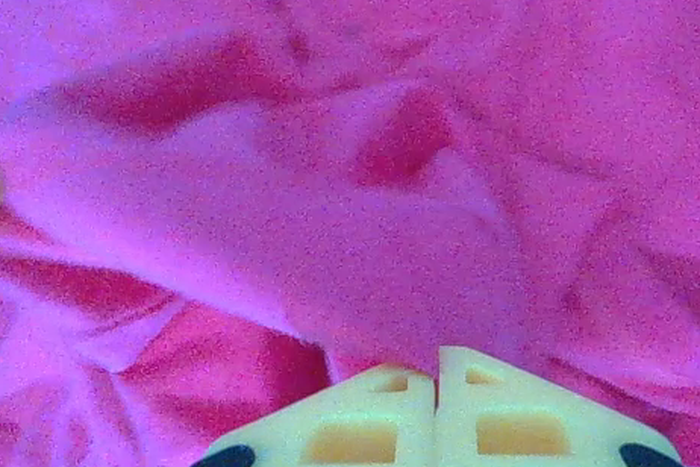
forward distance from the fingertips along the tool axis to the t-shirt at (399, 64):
6.4 in
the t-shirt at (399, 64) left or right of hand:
left
